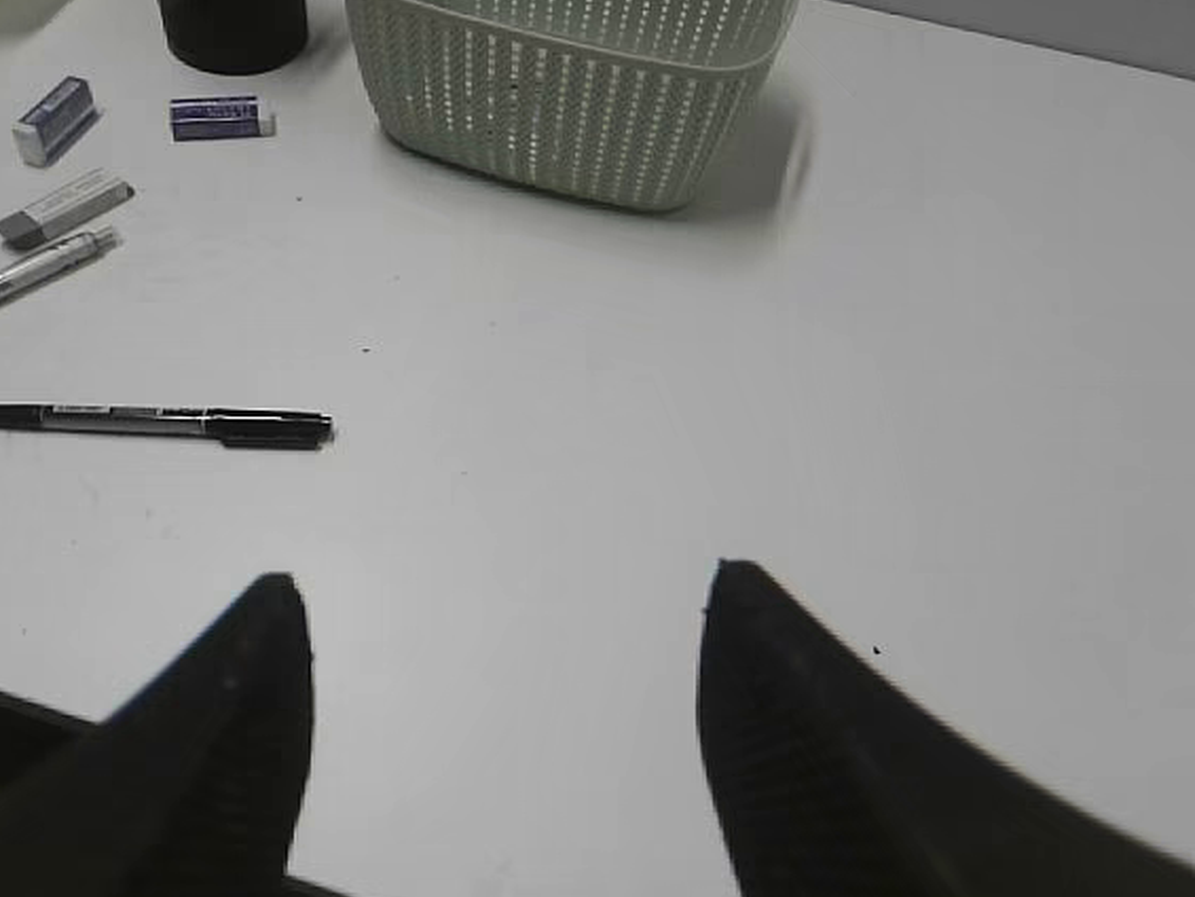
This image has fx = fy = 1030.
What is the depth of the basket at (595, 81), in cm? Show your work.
Physical span ≈ 18.4 cm
Edges: (366, 87), (760, 87)
Apparent span = 760 - 366 = 394 px
Distance from the camera = focal length · physical span / apparent span = 1030 · 18.4 / 394 = 48.1 cm
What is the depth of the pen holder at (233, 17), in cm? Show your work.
Physical span ≈ 7.2 cm
Edges: (163, 19), (305, 19)
Apparent span = 305 - 163 = 142 px
Distance from the camera = focal length · physical span / apparent span = 1030 · 7.2 / 142 = 52.2 cm
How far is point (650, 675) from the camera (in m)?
0.362
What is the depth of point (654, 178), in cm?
48.8
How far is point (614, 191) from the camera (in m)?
0.499
